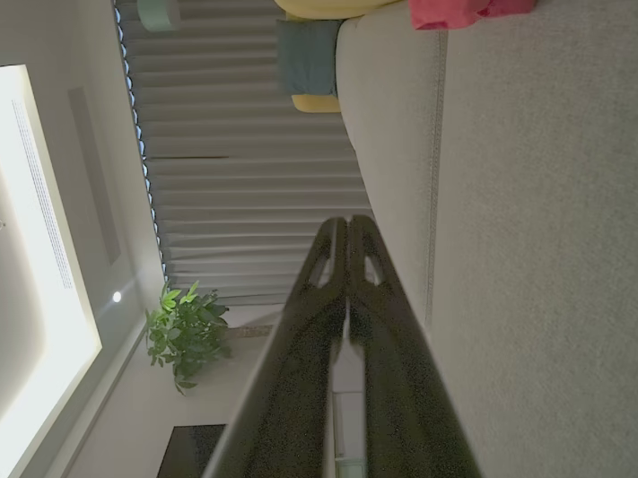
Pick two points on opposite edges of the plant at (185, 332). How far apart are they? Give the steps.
Actual size ≈ 66.6 cm
Edges: (152, 361), (218, 304)
Size in pixels = √((218 - 152)² + (361 - 304)²) = 87 px
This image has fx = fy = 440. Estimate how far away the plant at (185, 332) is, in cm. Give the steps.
Distance from the camera = focal length × actual size / size in pixels = 440 × 66.6 / 87 = 336.8 cm
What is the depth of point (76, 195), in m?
3.41
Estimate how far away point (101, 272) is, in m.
3.78
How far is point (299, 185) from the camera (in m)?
4.04
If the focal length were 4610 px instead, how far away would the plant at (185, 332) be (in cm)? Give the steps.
Distance from the camera = focal length × actual size / size in pixels = 4610 × 66.6 / 87 = 3529.0 cm
